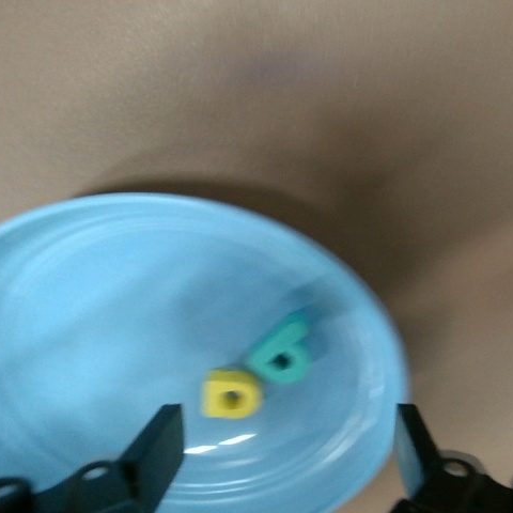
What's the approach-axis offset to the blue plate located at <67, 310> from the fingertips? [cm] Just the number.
1.4

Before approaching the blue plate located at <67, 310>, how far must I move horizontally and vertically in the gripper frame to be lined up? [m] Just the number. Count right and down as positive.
[-0.096, -0.040]

